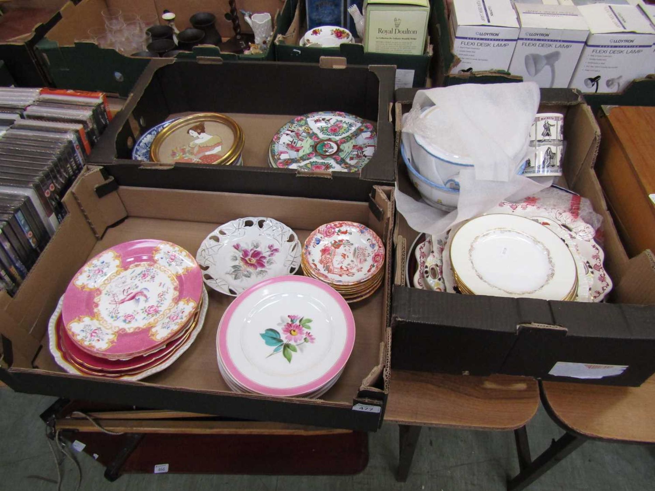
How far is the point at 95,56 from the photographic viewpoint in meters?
1.32

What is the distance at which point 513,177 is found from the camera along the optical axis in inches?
38.2

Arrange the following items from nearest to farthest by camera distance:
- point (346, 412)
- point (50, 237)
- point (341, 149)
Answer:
point (346, 412)
point (50, 237)
point (341, 149)

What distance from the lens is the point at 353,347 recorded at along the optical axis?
0.94 meters

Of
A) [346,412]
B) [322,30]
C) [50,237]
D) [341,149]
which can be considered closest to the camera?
[346,412]

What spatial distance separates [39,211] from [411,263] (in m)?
0.80

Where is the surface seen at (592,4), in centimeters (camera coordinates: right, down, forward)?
(71, -65, 121)

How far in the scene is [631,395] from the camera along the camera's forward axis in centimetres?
85

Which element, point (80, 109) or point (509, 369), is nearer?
point (509, 369)

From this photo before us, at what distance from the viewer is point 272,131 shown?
1.37 meters

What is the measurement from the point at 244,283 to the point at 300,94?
629 millimetres

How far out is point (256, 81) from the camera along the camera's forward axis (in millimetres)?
1315

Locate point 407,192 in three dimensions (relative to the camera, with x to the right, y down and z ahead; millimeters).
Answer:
(189, -127, 1069)

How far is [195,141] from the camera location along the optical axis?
1.26m

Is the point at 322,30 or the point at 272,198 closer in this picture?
the point at 272,198

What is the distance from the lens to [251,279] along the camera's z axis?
1039 millimetres

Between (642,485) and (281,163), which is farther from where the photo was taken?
(642,485)

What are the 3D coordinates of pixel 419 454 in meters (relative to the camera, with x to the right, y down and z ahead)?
(0.31, 0.69, 1.50)

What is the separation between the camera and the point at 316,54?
4.27 ft

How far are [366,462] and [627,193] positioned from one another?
1.04 metres

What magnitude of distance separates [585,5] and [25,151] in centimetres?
146

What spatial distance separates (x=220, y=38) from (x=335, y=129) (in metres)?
0.65

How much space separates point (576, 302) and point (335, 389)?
0.45m
